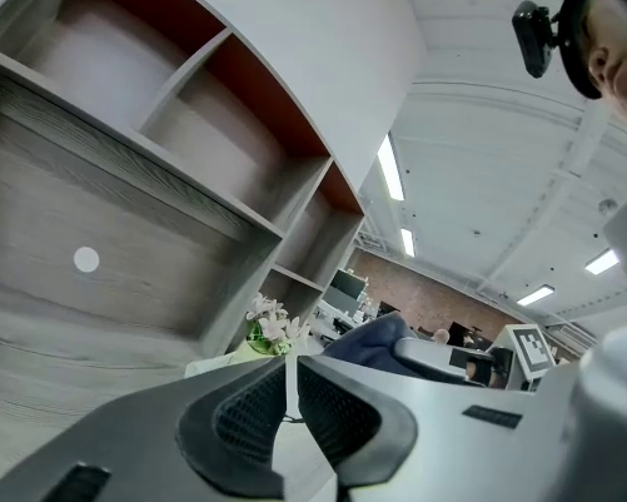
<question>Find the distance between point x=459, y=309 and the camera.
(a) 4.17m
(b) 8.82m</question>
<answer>a</answer>
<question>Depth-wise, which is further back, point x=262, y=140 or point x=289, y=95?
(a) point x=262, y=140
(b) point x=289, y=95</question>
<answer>a</answer>
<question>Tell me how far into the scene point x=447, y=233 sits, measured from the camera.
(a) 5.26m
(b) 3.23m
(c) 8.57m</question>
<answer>b</answer>
